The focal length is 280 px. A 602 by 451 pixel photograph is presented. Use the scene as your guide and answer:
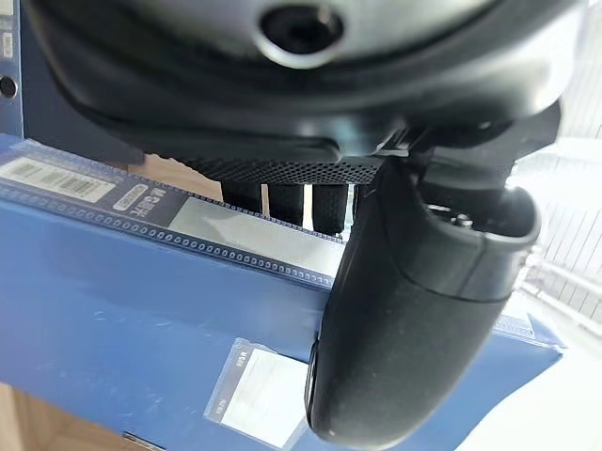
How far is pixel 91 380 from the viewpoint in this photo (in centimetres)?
14.2

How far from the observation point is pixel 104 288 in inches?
4.55

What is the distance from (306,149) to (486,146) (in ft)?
0.11

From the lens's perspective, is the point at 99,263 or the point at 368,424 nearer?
the point at 368,424

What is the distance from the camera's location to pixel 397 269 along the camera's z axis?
6.1cm

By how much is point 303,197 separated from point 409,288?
0.08 metres

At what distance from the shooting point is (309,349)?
0.11 meters

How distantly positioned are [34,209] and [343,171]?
0.11 m

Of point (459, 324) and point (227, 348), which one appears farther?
point (227, 348)

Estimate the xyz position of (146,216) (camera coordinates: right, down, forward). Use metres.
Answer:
(-0.064, -0.007, 0.109)

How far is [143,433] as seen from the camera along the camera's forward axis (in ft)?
0.51

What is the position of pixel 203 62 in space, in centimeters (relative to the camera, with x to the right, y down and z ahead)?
(-1.9, -2.9, 4.8)

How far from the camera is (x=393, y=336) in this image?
0.225ft

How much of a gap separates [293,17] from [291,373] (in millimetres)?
120

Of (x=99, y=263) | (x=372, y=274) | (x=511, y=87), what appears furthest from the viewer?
(x=99, y=263)

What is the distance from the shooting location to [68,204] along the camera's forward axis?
104 mm

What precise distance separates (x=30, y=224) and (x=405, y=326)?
13.0 cm

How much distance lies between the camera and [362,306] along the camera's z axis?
7.1 cm

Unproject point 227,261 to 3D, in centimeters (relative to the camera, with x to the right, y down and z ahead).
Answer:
(-3.2, 0.9, 10.2)

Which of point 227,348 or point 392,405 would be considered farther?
point 227,348

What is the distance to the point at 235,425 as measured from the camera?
142 mm

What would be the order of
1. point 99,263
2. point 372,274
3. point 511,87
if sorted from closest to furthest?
point 511,87 → point 372,274 → point 99,263

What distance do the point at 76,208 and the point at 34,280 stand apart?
4.2 cm
